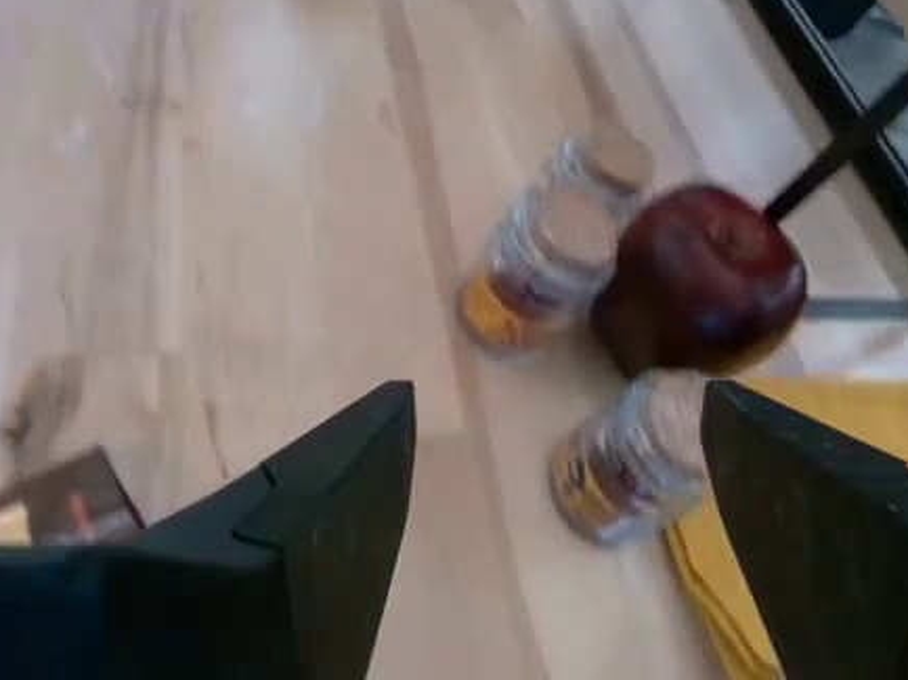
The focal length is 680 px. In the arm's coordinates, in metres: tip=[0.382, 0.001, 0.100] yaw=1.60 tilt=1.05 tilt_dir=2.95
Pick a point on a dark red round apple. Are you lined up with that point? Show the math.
Dark red round apple: at (699, 303)
Where the gripper would land, going straight down: (395, 587)
Offset right in the image ≈ 0.076 m
Offset up in the image ≈ 0.080 m
Image right, in the arm's axes = (cos(yaw), sin(yaw)) = (cos(1.60), sin(1.60)) = (-0.029, 1.000)
Image up, in the arm's axes = (-sin(yaw), cos(yaw)) = (-1.000, -0.029)
Move = offset right · image right + offset up · image up = 0.076 · (-0.029, 1.000) + 0.080 · (-1.000, -0.029) = (-0.082, 0.074) m
Goal = tip + move = (0.382, 0.001) + (-0.082, 0.074) = (0.300, 0.075) m
Length of the move = √((-0.082)² + 0.074²) = 0.110 m
Lined up (within 0.02 m)? 0.110 ≥ 0.02, so no
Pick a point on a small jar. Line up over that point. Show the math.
Small jar: at (630, 462)
Where the gripper would land, going straight down: (395, 587)
Offset right in the image ≈ 0.055 m
Offset up in the image ≈ 0.029 m
Image right, in the arm's axes = (cos(yaw), sin(yaw)) = (cos(1.60), sin(1.60)) = (-0.029, 1.000)
Image up, in the arm's axes = (-sin(yaw), cos(yaw)) = (-1.000, -0.029)
Move = offset right · image right + offset up · image up = 0.055 · (-0.029, 1.000) + 0.029 · (-1.000, -0.029) = (-0.031, 0.054) m
Goal = tip + move = (0.382, 0.001) + (-0.031, 0.054) = (0.351, 0.055) m
Length of the move = √((-0.031)² + 0.054²) = 0.062 m
Lined up before the move (within 0.02 m)? 0.062 ≥ 0.02, so no
